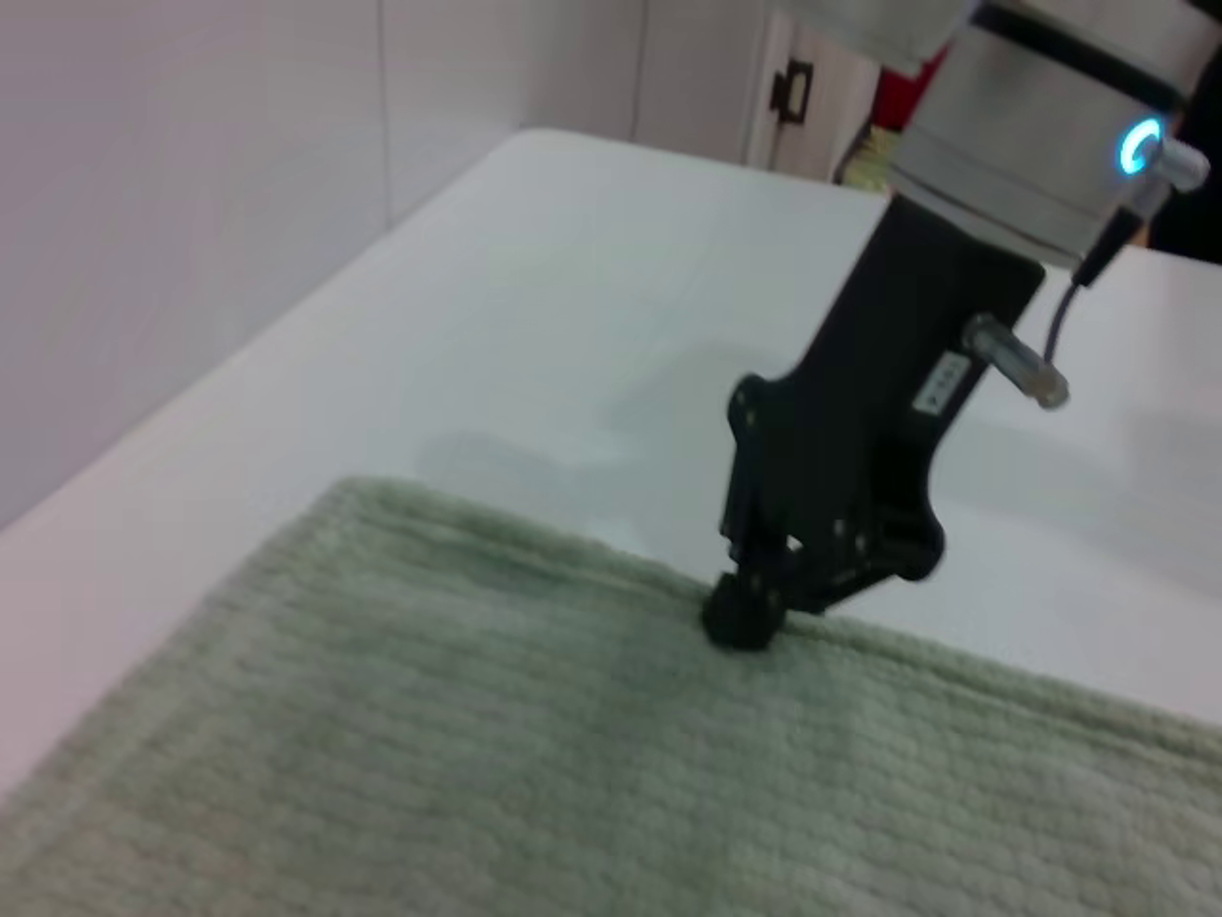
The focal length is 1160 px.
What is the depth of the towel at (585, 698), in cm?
34.1
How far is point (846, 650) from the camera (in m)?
0.367
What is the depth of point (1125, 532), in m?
0.434
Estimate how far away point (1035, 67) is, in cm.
25.2
